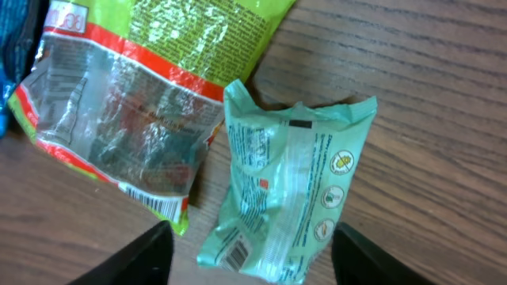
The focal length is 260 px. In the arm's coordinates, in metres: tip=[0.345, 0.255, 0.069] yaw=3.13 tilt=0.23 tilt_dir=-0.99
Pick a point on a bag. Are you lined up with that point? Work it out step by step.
Bag: at (116, 107)
Where the gripper would land: (261, 189)
Gap right in the image ≈ -0.077 m
Gap up in the image ≈ 0.042 m
Image right, in the arm's axes = (cos(yaw), sin(yaw)) = (cos(3.13), sin(3.13)) = (-1.000, 0.012)
Image up, in the arm's axes = (-sin(yaw), cos(yaw)) = (-0.012, -1.000)
Move = gap right * image right + gap up * image up = -0.077 * (-1.000, 0.012) + 0.042 * (-0.012, -1.000) = (0.076, -0.043) m
Goal = tip + move = (0.345, 0.255) + (0.076, -0.043) = (0.421, 0.212) m
Distance to move = sqrt(0.076^2 + (-0.043)^2) = 0.087 m
Lined up (within 0.02 m)? 0.087 >= 0.02, so no
